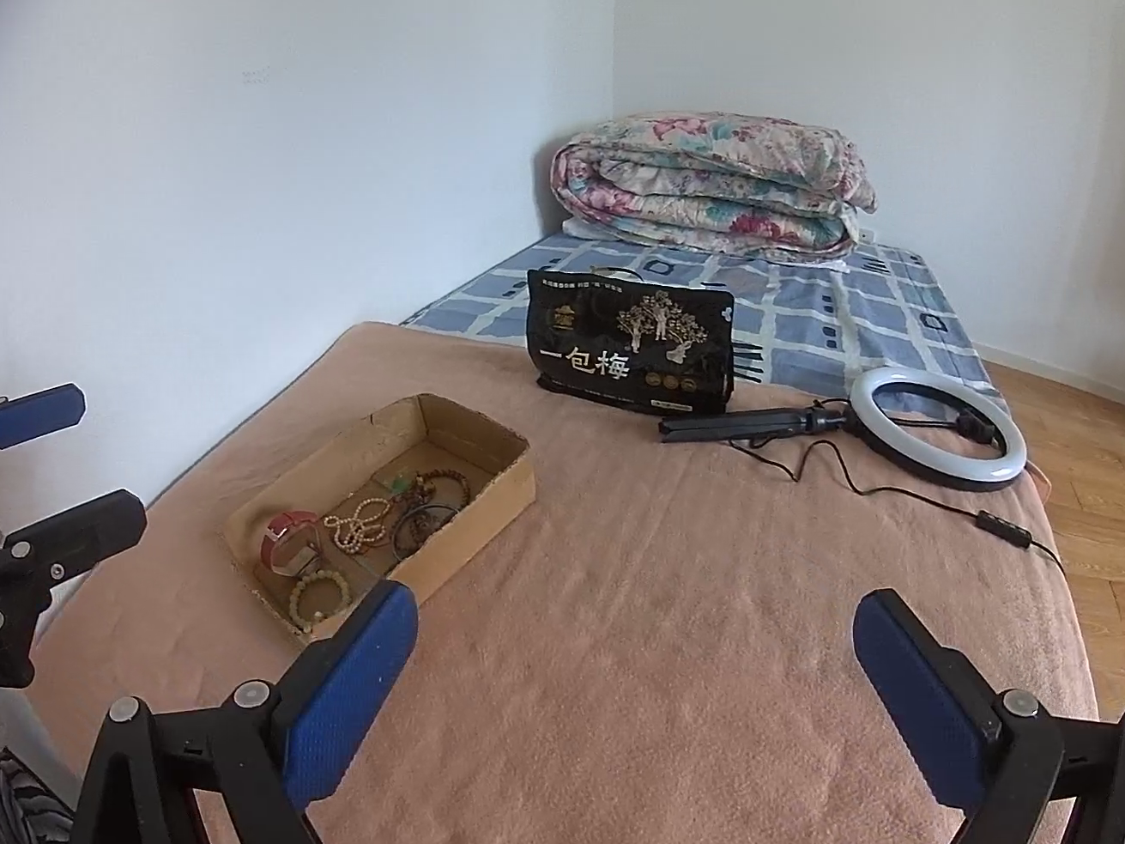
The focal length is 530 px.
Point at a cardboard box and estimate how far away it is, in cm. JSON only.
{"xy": [428, 433], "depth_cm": 53.8}
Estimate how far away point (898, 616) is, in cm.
9.0
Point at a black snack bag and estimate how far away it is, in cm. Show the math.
Pixel: (624, 343)
Edges: (620, 407), (636, 282)
Apparent span = sqrt((636 - 620)**2 + (407 - 282)**2) = 126 px
True span ~ 14.3 cm
Depth = focal length * true span / apparent span = 530 * 14.3 / 126 = 60.2 cm
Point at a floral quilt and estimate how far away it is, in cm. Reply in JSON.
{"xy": [771, 189], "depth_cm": 104.8}
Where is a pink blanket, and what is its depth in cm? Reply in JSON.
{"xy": [633, 735], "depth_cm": 30.2}
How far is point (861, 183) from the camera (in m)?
0.983
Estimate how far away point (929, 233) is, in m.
1.373
